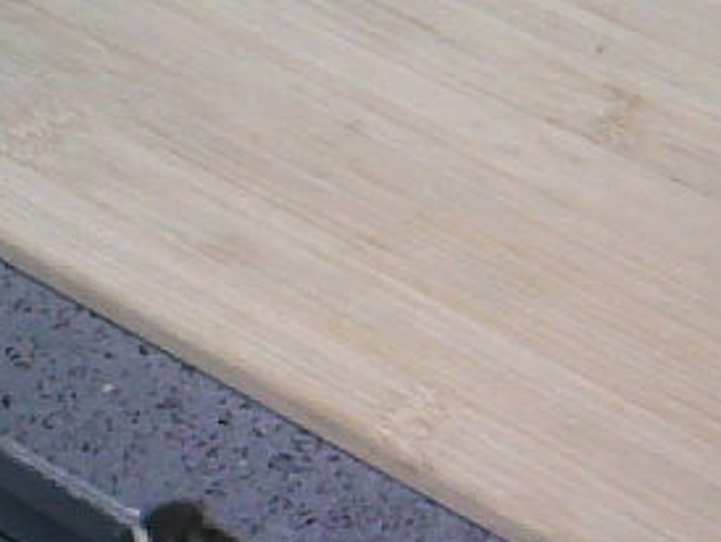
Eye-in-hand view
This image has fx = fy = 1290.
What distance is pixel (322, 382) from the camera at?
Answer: It's 320 mm away.
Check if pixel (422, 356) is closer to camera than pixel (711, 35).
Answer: yes
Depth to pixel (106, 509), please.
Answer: About 323 mm.
